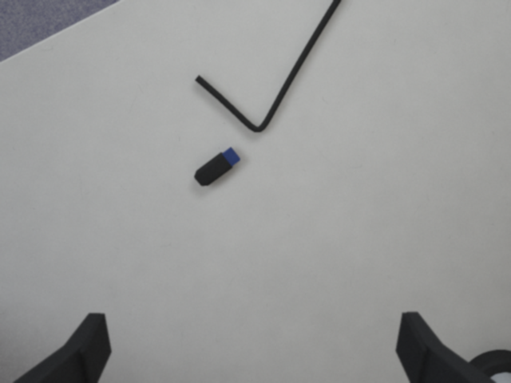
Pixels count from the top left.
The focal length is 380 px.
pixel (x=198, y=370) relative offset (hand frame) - left by 75 mm; down by 315 mm; forward by 276 mm
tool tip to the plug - 271 mm
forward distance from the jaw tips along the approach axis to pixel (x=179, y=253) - 276 mm
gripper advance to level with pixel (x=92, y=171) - 275 mm
